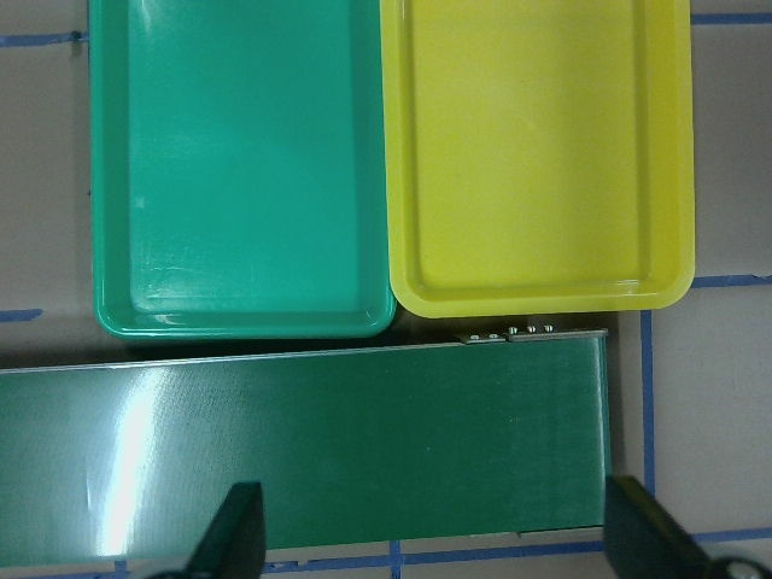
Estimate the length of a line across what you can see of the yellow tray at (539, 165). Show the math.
Physical span ≈ 26.3 cm
Edges: (388, 159), (691, 150)
Span in pixels = √((691 - 388)² + (159 - 150)²) = 303 px
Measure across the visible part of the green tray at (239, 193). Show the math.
Physical span ≈ 24.4 cm
Edges: (93, 170), (383, 165)
Span in pixels = √((383 - 93)² + (170 - 165)²) = 290 px
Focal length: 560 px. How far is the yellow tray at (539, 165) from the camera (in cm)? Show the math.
Depth = focal length × physical span / span in pixels = 560 × 26.3 / 303 = 48.6 cm
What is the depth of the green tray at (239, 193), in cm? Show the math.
Depth = focal length × physical span / span in pixels = 560 × 24.4 / 290 = 47.1 cm
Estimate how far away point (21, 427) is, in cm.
42.4
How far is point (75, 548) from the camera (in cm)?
42.9
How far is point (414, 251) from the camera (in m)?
0.49
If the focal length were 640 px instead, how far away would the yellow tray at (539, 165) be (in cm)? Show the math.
Depth = focal length × physical span / span in pixels = 640 × 26.3 / 303 = 55.6 cm
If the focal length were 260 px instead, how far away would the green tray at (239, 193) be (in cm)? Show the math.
Depth = focal length × physical span / span in pixels = 260 × 24.4 / 290 = 21.9 cm
